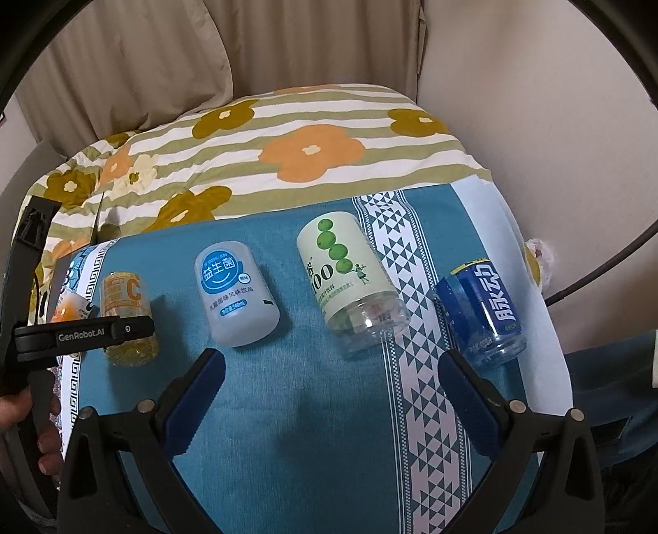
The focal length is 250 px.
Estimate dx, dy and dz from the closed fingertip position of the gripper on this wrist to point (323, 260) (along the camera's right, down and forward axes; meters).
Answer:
(-0.007, -0.051, 0.066)

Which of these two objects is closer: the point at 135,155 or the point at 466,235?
the point at 466,235

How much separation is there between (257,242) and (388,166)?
1.539 feet

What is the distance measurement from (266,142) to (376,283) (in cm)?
70.6

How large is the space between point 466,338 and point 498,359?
0.108ft

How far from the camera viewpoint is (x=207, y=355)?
0.097 meters

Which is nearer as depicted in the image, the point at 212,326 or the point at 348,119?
the point at 212,326

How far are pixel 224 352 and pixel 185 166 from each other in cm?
76.4

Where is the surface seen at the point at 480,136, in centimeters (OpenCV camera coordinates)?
(59.4, -56.5, 75.0)

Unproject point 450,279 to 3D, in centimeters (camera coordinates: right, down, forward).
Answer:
(9.8, 0.0, 19.0)

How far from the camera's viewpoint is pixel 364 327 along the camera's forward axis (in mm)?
193

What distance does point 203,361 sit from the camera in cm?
9.3

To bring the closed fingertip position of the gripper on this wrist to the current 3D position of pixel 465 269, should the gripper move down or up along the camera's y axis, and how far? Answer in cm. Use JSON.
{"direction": "up", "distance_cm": 4.4}

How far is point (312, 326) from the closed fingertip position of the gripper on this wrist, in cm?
10.1

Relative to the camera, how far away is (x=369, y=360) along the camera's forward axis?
8.33 inches

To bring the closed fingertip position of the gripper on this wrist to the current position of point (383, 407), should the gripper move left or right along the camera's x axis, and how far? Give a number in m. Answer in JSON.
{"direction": "right", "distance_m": 0.044}

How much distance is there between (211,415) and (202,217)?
51.3 cm

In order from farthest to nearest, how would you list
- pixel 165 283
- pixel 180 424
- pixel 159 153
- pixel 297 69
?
pixel 297 69 → pixel 159 153 → pixel 165 283 → pixel 180 424

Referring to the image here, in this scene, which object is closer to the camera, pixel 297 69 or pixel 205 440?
pixel 205 440

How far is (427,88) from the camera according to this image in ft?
3.231

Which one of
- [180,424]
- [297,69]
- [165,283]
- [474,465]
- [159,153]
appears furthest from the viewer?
[297,69]

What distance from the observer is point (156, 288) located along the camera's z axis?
25.9 cm

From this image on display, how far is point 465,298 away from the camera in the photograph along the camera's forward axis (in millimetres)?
178

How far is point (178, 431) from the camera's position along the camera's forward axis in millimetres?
63

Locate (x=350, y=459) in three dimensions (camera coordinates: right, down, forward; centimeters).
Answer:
(1.7, 15.0, 17.0)

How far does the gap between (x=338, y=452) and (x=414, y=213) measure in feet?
0.880

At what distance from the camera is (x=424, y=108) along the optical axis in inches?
42.56
